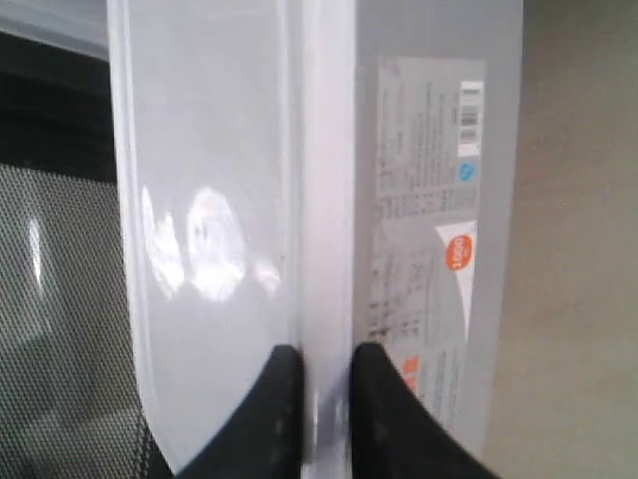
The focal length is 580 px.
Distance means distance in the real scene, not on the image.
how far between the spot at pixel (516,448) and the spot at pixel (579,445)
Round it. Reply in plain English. About 3 cm apart.
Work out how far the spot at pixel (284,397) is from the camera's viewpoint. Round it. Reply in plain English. 9 cm from the camera.
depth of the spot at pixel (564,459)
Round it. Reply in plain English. Depth: 20 cm.
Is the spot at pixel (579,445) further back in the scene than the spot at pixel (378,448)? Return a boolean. True
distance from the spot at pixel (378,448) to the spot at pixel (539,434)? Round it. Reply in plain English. They're about 15 cm apart.
